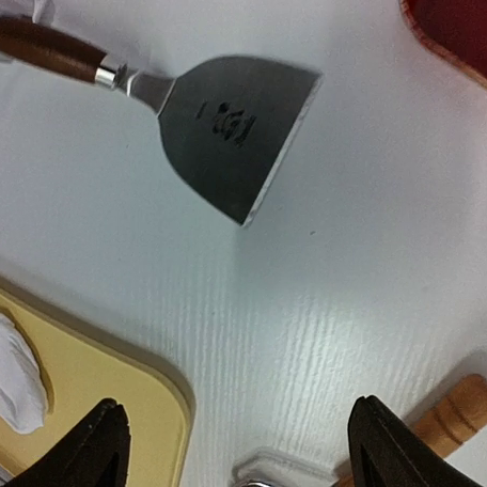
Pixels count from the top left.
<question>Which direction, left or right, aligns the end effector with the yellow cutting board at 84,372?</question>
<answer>For the yellow cutting board at 84,372, it's left.</answer>
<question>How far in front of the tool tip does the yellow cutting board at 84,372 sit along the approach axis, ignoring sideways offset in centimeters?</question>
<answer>About 10.8 cm along the axis.</answer>
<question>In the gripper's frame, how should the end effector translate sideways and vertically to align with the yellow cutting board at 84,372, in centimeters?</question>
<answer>The gripper should go 11.7 cm left and 11.1 cm down.</answer>
